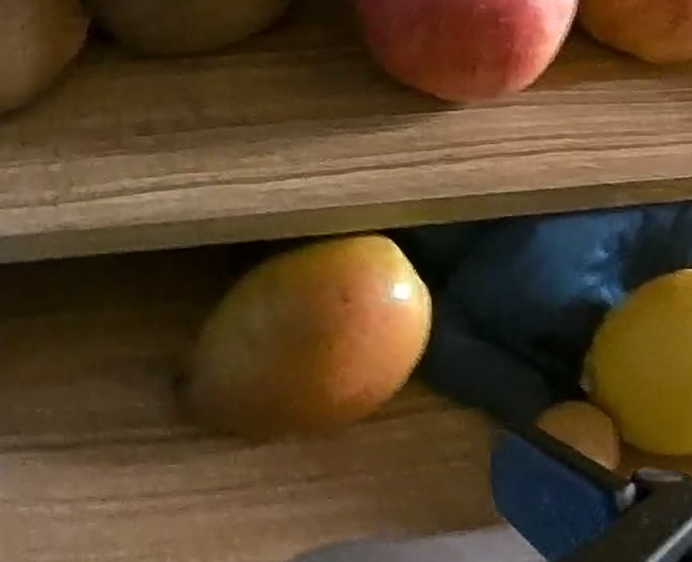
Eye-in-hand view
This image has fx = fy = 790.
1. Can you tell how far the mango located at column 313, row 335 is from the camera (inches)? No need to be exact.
Roughly 10 in from the viewpoint.
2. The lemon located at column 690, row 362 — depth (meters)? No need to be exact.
0.24 m or so.
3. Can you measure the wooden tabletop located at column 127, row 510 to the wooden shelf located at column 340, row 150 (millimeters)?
I'd say 130 mm.
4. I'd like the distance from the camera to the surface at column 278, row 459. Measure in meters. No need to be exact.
The surface at column 278, row 459 sits about 0.25 m away.
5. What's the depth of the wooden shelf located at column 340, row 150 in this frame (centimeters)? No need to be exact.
It's roughly 24 cm from the lens.
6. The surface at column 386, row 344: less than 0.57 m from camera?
yes
